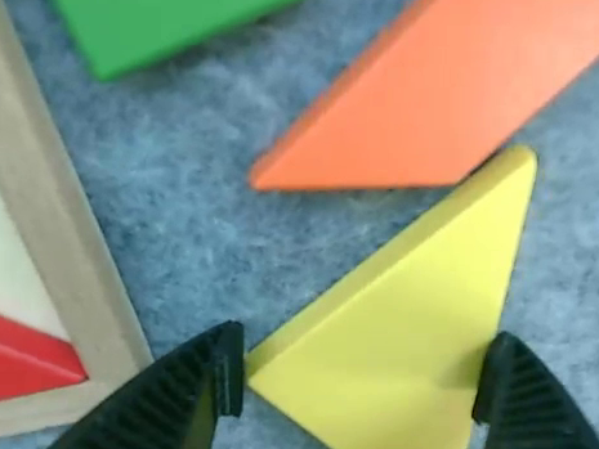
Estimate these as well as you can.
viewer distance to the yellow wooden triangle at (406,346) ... 11.4 centimeters
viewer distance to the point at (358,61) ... 9.1 centimeters
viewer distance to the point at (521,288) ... 11.9 centimeters
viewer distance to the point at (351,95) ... 8.7 centimeters
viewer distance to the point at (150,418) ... 9.0 centimeters
